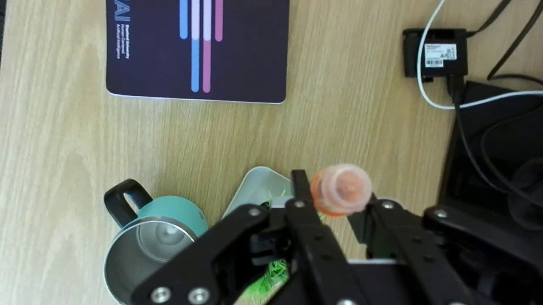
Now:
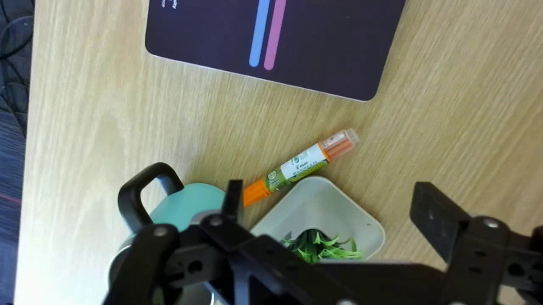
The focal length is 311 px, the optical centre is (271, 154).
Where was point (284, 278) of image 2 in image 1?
on the gripper
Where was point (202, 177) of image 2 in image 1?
[166, 191]
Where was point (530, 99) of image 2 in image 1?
[380, 86]
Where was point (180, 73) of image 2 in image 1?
[136, 107]
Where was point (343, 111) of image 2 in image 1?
[267, 115]
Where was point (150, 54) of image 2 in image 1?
[110, 95]
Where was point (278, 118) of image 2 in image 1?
[220, 129]
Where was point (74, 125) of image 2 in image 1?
[40, 169]
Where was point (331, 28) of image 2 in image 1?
[245, 59]
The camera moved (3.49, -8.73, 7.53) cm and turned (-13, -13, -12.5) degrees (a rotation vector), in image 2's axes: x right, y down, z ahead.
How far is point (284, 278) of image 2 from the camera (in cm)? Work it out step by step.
Same point in image 1: it moves with the camera, so can't triangulate
Estimated depth ≈ 8.0 cm
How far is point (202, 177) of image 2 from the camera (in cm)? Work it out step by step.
Same point in image 1: (166, 191)
Lens distortion: small
Without the rotation = (166, 191) rotated by (13, 13, 12.5) degrees = (242, 105)
Parallax in y = 105 − 177 = -72 px
Pixels from centre = 105 − 154 = -49 px
Depth = (focal length × move down − pixels from centre × move ahead) / parallax = (311 × (-8.73) − (-49) × 7.53) / (-72) = (-2715.03 − (-368.97)) / (-72) = -2346.06 / (-72) = 32.6 cm
